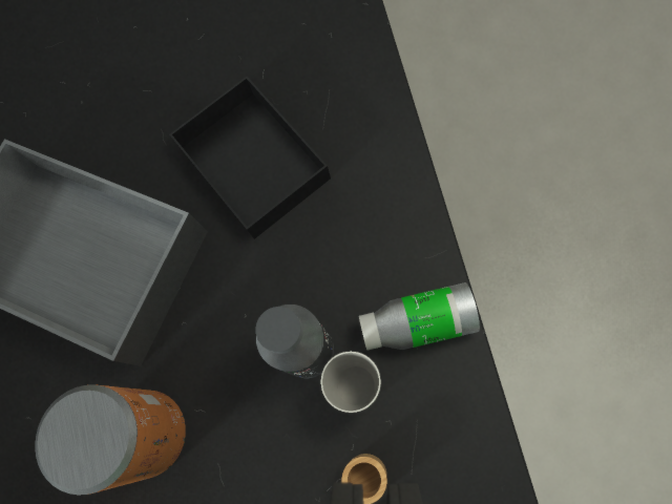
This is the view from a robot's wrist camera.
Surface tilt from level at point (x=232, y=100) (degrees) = 90
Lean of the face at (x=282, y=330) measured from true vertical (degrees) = 90
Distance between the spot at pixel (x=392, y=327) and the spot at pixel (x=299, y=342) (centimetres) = 11
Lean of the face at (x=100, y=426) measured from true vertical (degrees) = 90
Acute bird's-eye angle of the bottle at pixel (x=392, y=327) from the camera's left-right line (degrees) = 13
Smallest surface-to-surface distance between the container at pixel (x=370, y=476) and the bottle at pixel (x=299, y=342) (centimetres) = 7
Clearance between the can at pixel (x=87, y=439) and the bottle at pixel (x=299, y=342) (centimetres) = 10
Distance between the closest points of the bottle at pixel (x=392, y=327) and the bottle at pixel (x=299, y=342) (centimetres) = 3
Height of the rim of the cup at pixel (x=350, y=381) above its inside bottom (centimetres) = 7
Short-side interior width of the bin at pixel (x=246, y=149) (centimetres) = 9
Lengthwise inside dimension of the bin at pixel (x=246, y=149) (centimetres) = 12
